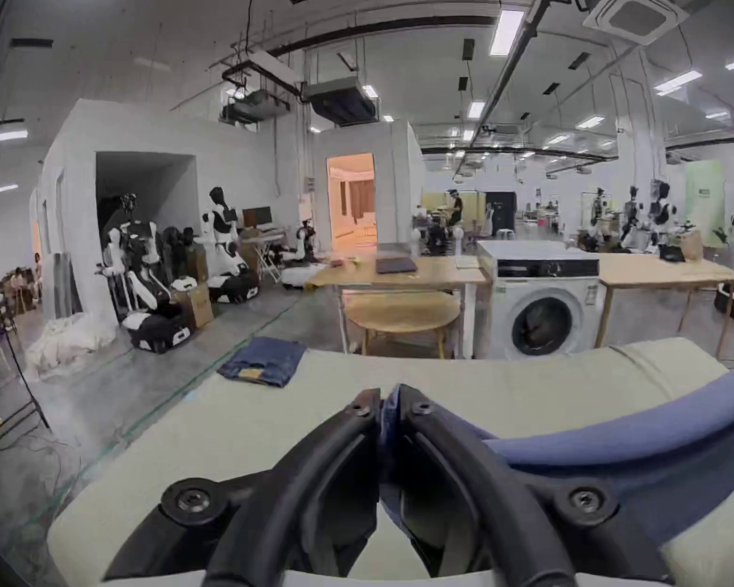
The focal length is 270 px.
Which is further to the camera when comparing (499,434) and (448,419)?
(499,434)

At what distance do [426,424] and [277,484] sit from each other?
4.9 centimetres

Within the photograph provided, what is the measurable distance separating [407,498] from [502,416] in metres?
0.657

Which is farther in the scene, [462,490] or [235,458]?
[235,458]

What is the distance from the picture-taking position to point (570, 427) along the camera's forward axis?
0.499 m

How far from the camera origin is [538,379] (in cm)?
70.5

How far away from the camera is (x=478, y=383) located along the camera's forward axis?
0.745 m

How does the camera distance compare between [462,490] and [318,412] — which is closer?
[462,490]

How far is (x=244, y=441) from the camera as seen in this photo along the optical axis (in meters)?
0.570

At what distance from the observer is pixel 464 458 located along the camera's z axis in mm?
62

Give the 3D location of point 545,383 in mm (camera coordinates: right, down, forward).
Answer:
(544, 291, 680)

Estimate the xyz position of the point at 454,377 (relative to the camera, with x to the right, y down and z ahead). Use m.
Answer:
(0.270, 0.267, 0.787)

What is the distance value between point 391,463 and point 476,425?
625 millimetres

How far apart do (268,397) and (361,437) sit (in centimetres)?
76.5

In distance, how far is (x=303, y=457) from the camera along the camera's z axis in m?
0.066

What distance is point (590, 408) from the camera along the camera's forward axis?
534 millimetres

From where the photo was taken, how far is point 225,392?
2.462ft
